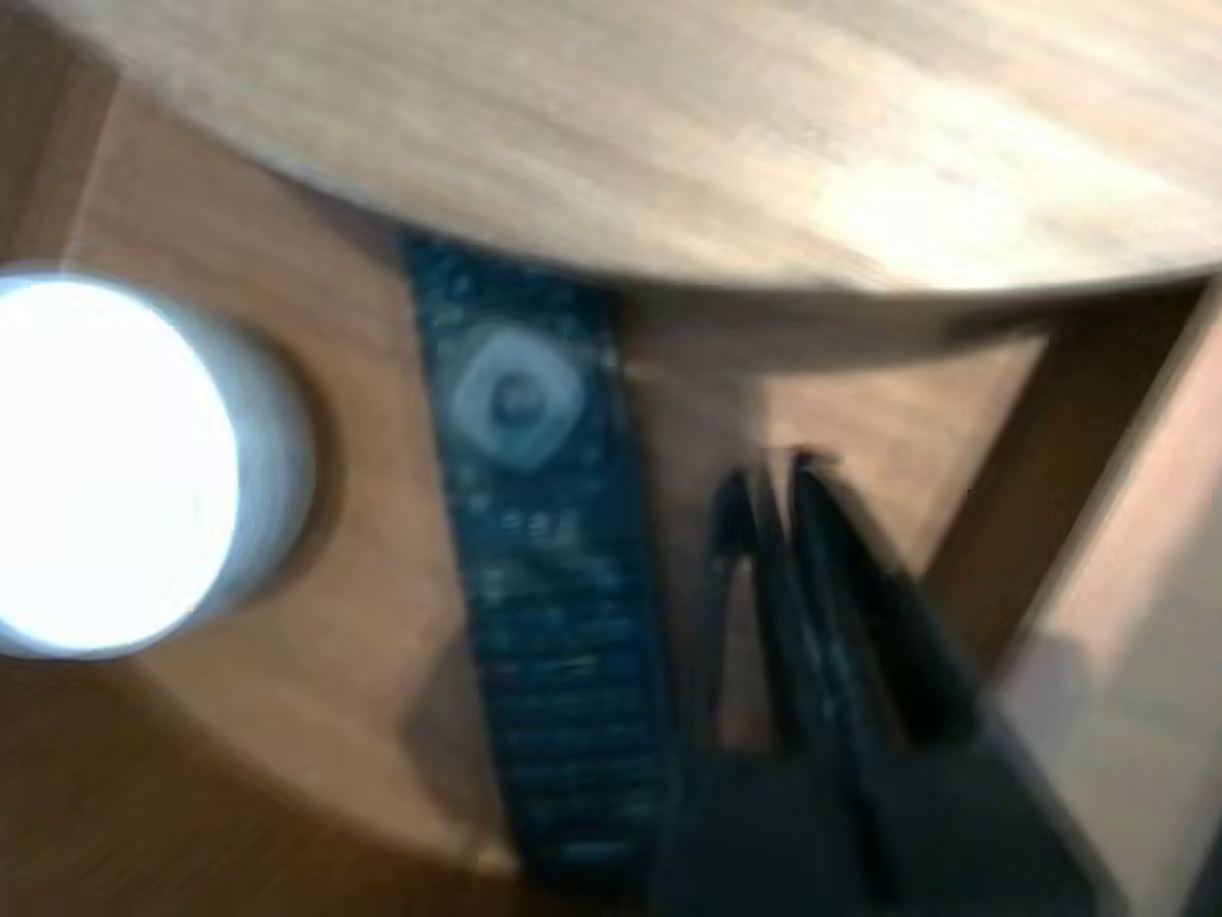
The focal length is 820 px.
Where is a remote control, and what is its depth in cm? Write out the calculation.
Pixel: (536, 568)
Endpoints: (461, 573), (648, 542)
Size in the image = sqrt((648 - 461)**2 + (573 - 542)**2) = 190 px
Real size ~ 4.4 cm
Distance from the camera = focal length * real size / size in the image = 820 * 4.4 / 190 = 19.0 cm
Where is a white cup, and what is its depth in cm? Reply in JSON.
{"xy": [84, 434], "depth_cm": 16.5}
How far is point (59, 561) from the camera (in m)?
0.17
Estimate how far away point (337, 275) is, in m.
0.20
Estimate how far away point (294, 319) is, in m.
0.20
